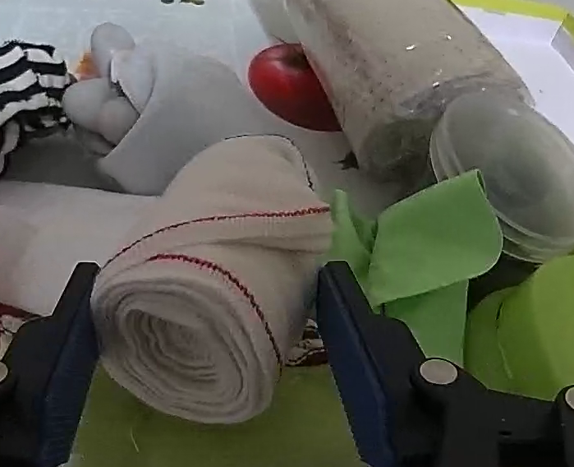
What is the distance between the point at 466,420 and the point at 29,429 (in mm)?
67

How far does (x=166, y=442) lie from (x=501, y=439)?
80mm

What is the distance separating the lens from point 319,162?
221 millimetres

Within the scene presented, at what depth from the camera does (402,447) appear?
0.240 ft

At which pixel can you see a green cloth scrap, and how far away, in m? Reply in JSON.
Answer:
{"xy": [428, 248], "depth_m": 0.147}

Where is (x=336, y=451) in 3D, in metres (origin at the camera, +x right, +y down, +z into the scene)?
(0.015, 0.059, 0.128)

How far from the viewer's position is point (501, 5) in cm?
31.0

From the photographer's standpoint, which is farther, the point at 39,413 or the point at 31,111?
the point at 31,111

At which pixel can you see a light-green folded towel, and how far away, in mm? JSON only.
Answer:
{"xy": [202, 450], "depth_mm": 119}

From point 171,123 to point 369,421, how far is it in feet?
0.372

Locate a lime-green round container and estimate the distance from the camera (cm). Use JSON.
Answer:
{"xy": [559, 326], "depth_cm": 12.8}

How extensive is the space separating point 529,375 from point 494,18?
0.276 meters

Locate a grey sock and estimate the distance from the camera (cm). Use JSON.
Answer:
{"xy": [161, 113], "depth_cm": 15.6}

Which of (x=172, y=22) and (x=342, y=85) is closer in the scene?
(x=342, y=85)

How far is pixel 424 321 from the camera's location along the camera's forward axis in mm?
150

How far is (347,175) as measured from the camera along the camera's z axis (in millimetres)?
221

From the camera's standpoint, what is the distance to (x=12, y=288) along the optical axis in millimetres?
121

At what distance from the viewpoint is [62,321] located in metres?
0.089

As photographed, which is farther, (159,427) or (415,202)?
(415,202)

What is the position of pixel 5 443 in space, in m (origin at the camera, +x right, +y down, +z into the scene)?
(-0.041, 0.034, 0.064)

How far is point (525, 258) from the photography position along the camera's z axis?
148 millimetres
